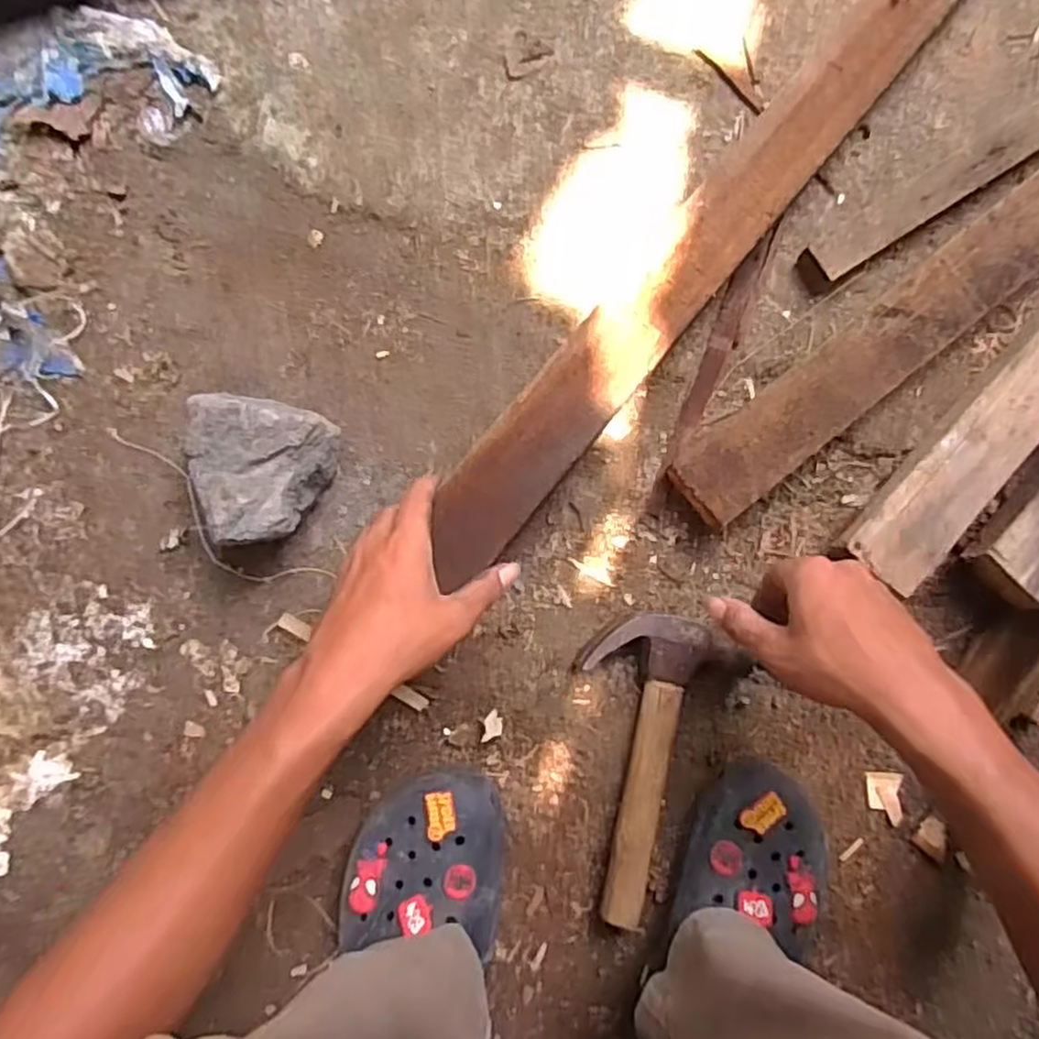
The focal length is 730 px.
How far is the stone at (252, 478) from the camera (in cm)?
49.3
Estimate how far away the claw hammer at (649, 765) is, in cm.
52.4
